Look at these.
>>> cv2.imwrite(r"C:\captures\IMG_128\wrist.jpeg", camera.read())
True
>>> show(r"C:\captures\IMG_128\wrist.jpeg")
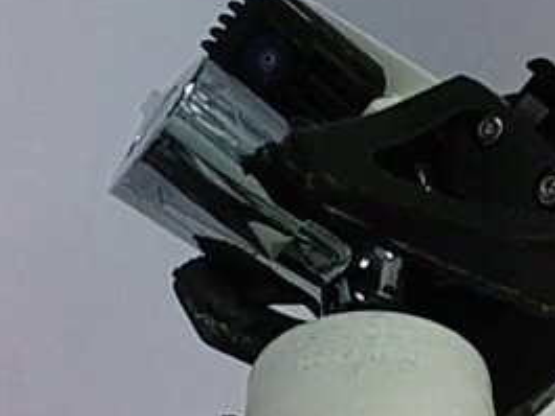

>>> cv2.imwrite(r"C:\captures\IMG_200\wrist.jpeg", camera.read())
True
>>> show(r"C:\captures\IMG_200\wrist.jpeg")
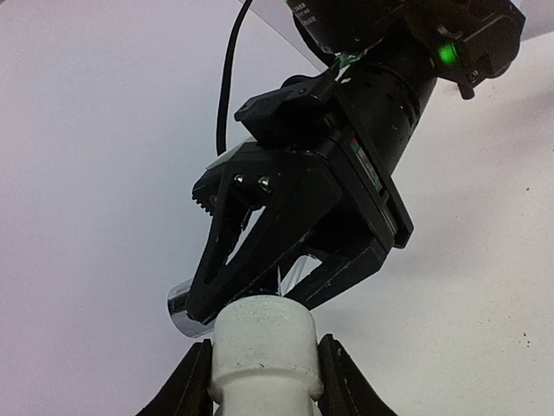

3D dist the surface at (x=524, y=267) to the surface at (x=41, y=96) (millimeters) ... 811
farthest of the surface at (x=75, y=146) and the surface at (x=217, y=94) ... surface at (x=217, y=94)
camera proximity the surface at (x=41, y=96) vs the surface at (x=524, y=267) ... surface at (x=524, y=267)
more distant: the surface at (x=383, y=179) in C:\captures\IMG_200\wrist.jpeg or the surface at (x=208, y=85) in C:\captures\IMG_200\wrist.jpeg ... surface at (x=208, y=85) in C:\captures\IMG_200\wrist.jpeg
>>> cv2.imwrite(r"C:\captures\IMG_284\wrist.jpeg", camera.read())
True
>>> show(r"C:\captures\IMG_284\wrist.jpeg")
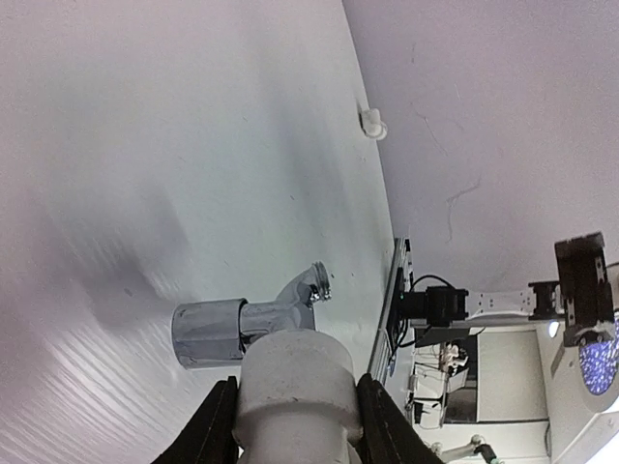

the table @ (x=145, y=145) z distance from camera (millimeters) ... 151
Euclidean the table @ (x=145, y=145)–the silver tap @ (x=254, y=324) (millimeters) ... 103
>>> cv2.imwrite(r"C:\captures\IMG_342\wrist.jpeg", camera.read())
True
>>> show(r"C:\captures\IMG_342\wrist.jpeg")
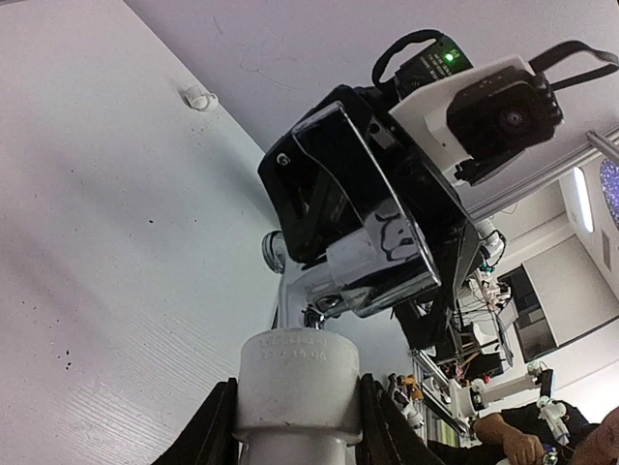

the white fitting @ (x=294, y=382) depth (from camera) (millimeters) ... 78
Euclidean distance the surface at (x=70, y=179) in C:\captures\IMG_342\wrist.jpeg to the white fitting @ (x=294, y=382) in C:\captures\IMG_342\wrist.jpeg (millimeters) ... 387
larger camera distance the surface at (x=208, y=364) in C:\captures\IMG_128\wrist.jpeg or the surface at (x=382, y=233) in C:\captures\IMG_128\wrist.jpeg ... surface at (x=208, y=364) in C:\captures\IMG_128\wrist.jpeg
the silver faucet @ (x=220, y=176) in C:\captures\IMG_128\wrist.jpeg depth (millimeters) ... 115
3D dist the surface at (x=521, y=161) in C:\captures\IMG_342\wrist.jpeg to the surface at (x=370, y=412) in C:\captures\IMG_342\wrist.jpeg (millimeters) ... 852
